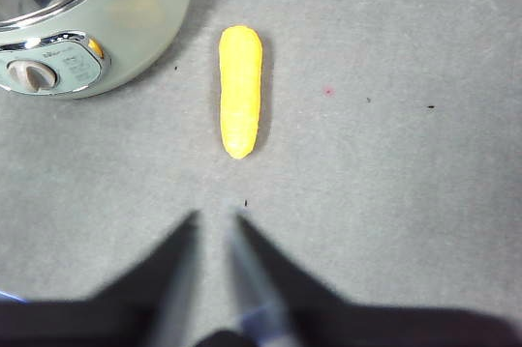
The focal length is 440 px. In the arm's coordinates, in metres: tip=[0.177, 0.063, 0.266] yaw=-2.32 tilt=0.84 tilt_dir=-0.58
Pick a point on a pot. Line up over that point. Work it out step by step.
Pot: at (88, 15)
Going straight down, the gripper lands at: (276, 309)
Error right in the image ~ -0.132 m
Error up in the image ~ 0.211 m
Image right, in the arm's axes = (cos(yaw), sin(yaw)) = (cos(-2.32), sin(-2.32)) = (-0.681, -0.732)
Image up, in the arm's axes = (-sin(yaw), cos(yaw)) = (0.732, -0.681)
Move = error right * image right + error up * image up = -0.132 * (-0.681, -0.732) + 0.211 * (0.732, -0.681) = (0.244, -0.047) m
Target = tip + move = (0.177, 0.063) + (0.244, -0.047) = (0.421, 0.016) m
Length of the move = sqrt(0.244**2 + (-0.047)**2) = 0.248 m
Lined up to begin with (within 0.02 m)? 0.248 >= 0.02, so no
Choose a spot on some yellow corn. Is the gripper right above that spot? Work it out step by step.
Yellow corn: at (241, 49)
Going straight down, the gripper lands at: (276, 309)
Error right in the image ~ -0.019 m
Error up in the image ~ 0.223 m
Image right, in the arm's axes = (cos(yaw), sin(yaw)) = (cos(-2.32), sin(-2.32)) = (-0.681, -0.732)
Image up, in the arm's axes = (-sin(yaw), cos(yaw)) = (0.732, -0.681)
Move = error right * image right + error up * image up = -0.019 * (-0.681, -0.732) + 0.223 * (0.732, -0.681) = (0.176, -0.138) m
Target = tip + move = (0.177, 0.063) + (0.176, -0.138) = (0.353, -0.075) m
Length of the move = sqrt(0.176**2 + (-0.138)**2) = 0.224 m
Lined up (within 0.02 m)? 0.224 >= 0.02, so no
